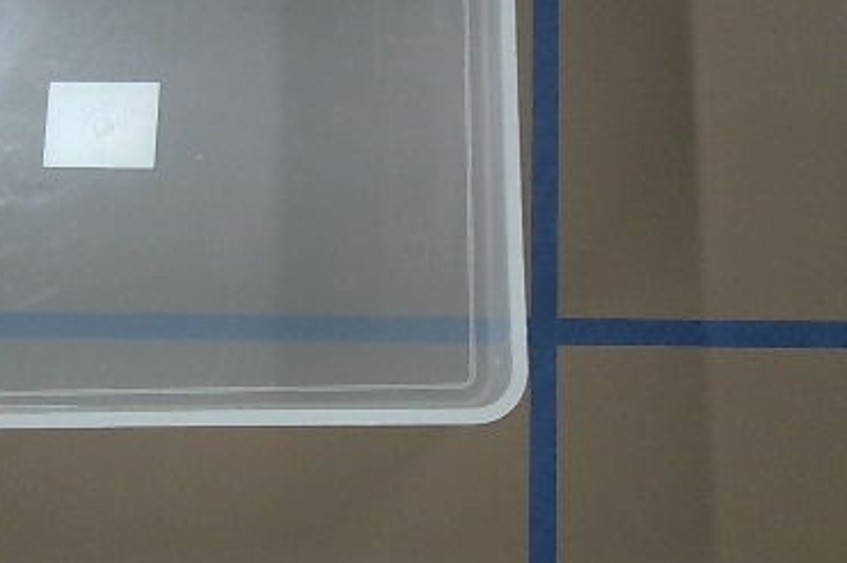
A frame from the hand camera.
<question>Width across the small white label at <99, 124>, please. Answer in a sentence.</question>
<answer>Side to side, the width of the small white label at <99, 124> is about 4.4 centimeters.</answer>
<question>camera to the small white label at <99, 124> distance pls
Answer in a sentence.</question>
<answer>Measured from the camera, the small white label at <99, 124> is 41.8 centimeters away.</answer>
